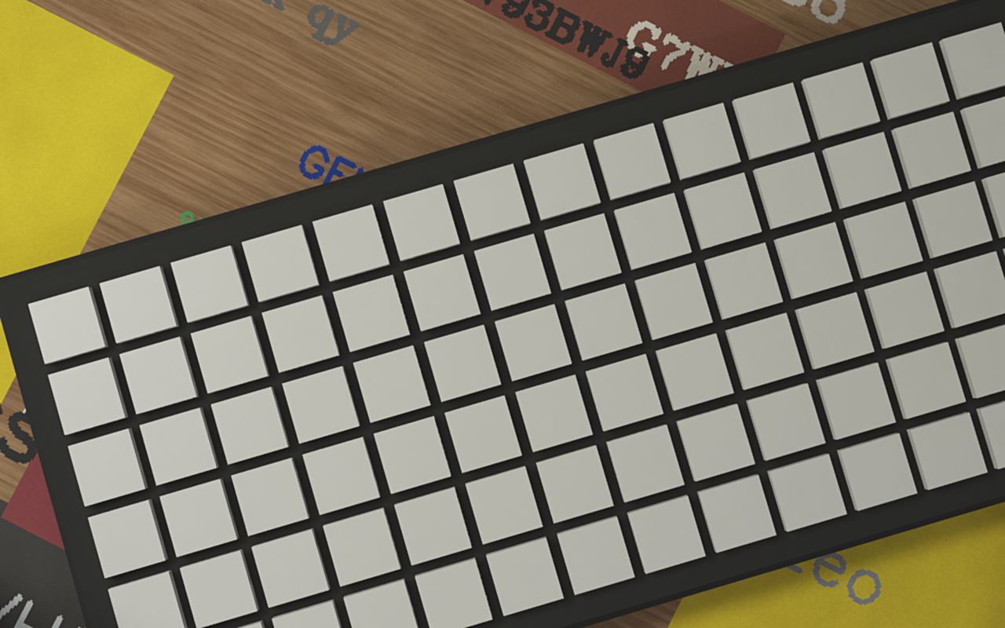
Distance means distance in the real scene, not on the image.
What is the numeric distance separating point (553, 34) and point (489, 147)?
0.04 meters

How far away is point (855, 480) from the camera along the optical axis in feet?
1.18

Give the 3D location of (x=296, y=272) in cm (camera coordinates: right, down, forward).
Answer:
(-5.3, -1.1, 35.9)

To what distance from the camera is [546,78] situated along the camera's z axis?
37.9cm

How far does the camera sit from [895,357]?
0.36m

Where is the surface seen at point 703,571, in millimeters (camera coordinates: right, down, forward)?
(52, 67, 360)

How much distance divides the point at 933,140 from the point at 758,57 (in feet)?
0.17

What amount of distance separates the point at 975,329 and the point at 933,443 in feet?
0.11

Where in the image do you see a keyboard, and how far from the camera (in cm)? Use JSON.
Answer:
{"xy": [548, 355], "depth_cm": 35.9}

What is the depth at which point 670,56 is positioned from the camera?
0.38m

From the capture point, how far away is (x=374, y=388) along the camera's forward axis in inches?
14.09

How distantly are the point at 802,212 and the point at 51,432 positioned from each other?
7.98 inches

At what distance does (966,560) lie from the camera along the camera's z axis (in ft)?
1.23

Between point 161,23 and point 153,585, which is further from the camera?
point 161,23

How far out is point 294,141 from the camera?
1.238 ft

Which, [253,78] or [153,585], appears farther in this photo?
[253,78]

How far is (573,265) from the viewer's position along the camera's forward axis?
0.36m
